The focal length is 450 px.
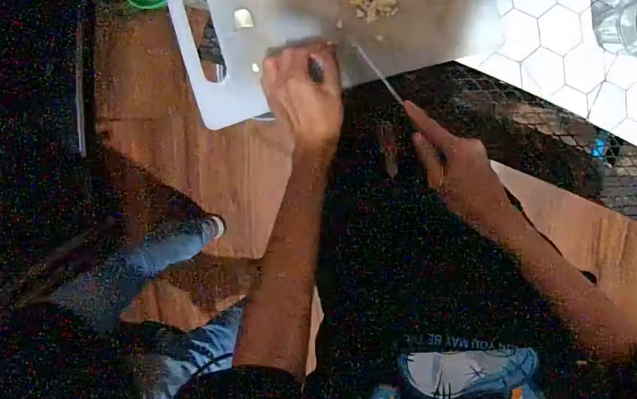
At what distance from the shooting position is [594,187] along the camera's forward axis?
1.766 ft

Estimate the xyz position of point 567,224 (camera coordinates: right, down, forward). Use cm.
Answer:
(83.2, 8.4, 135.9)

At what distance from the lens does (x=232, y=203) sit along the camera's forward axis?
152.6 centimetres

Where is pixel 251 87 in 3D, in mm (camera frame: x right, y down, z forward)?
(-88, -140, 560)

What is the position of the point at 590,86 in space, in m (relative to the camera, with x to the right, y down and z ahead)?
(0.342, -0.150, 0.492)

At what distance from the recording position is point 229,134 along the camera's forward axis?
157.1cm

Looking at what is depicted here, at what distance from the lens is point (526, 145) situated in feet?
1.79

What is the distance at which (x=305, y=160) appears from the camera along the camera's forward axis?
489mm

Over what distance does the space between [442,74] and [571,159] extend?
0.21 metres

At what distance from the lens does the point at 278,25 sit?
0.53 meters

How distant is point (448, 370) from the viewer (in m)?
0.33

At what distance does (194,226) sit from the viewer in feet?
4.66

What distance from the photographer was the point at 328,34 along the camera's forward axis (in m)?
0.53
